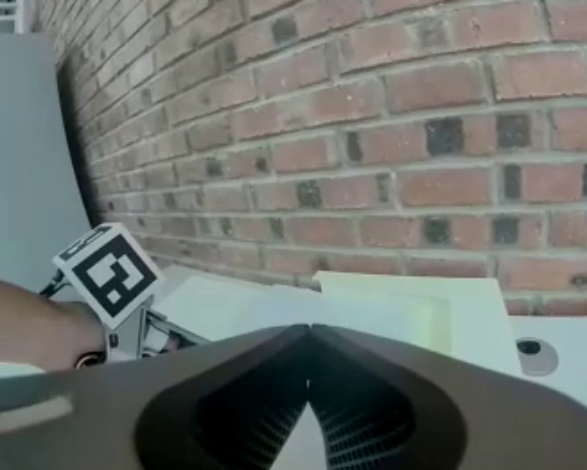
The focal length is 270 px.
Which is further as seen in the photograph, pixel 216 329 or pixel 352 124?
pixel 216 329

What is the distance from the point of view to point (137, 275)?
8.65 inches

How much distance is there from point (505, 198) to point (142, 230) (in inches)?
31.60

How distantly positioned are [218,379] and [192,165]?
49.1 cm

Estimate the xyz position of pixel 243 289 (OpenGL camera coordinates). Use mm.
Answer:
(-91, -100, -492)

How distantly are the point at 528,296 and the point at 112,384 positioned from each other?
1.355 feet

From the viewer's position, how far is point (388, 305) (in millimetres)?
334

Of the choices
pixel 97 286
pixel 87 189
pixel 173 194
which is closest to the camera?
pixel 97 286

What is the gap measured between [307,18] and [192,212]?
0.42m

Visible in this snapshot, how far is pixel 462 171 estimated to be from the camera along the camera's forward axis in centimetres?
26.9

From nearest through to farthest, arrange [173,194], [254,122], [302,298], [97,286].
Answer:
[97,286], [254,122], [302,298], [173,194]

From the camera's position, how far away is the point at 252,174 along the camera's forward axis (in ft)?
1.41

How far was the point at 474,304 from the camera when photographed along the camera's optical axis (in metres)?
0.26

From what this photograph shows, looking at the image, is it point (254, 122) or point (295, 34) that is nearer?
point (295, 34)

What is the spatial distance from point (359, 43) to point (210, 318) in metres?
0.45

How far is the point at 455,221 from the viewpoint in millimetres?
296

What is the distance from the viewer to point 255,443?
77mm

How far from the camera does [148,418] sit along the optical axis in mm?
52

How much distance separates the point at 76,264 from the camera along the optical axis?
190 millimetres

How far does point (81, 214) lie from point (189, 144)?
0.56m

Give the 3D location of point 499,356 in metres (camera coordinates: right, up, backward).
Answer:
(0.177, -0.112, -0.193)

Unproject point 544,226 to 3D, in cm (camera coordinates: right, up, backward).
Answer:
(28.8, 0.1, -24.0)

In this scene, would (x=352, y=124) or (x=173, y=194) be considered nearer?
(x=352, y=124)
